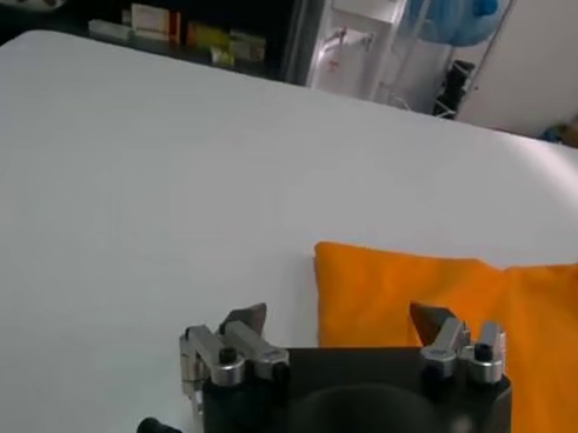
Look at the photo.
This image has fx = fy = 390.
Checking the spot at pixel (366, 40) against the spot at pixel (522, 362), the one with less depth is the spot at pixel (522, 362).
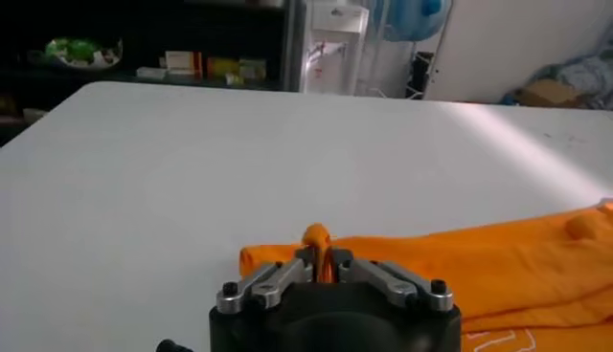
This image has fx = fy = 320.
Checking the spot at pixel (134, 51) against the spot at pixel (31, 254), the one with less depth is the spot at pixel (31, 254).
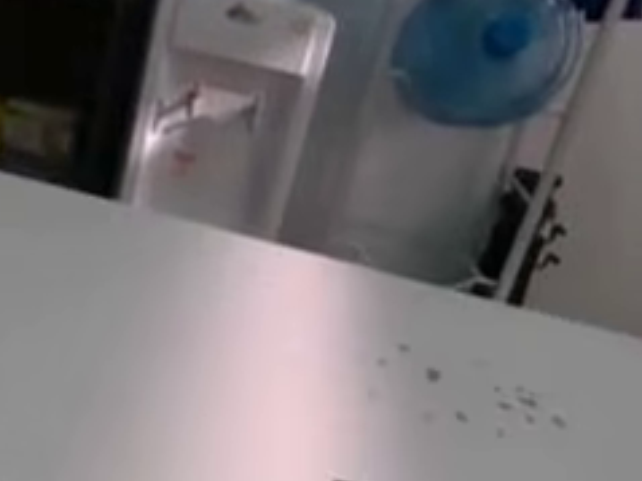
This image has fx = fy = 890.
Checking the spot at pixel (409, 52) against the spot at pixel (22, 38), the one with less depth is the spot at pixel (409, 52).
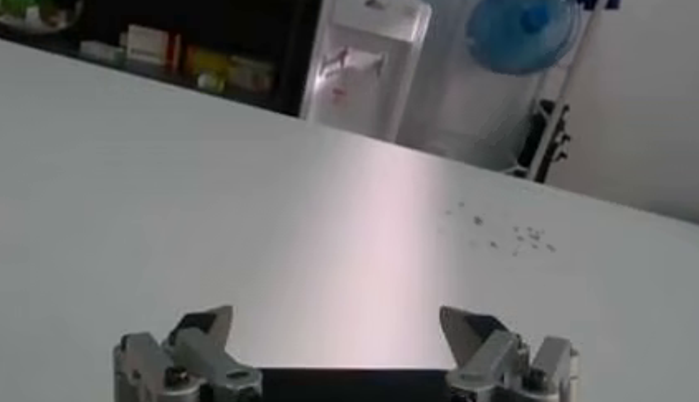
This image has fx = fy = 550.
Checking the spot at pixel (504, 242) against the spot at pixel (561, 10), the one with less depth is the spot at pixel (504, 242).
